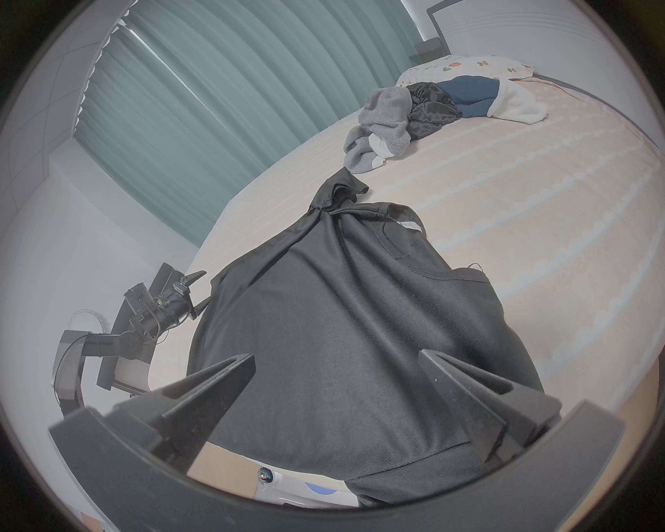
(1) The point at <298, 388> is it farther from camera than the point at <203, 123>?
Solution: Nope.
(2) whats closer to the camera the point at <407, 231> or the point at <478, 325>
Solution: The point at <478, 325>.
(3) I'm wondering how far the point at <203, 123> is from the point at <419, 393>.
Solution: 79.2 inches.
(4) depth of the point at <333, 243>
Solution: 11.1 inches.
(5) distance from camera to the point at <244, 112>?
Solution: 42.2 inches.
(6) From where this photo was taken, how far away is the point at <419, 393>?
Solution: 4.7 inches.
